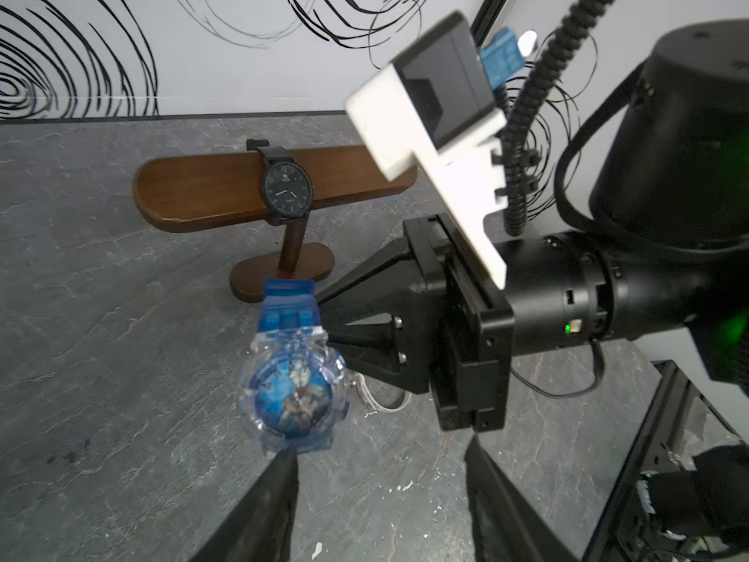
If a depth cutoff kept only the closer of the blue watch located at (292, 389) and the black watch located at (288, 192), would the blue watch located at (292, 389) be kept?
Yes.

For someone facing the lens head-on, which arm, right or left, could reach the stand located at (205, 195) without crossing their body?
Right.

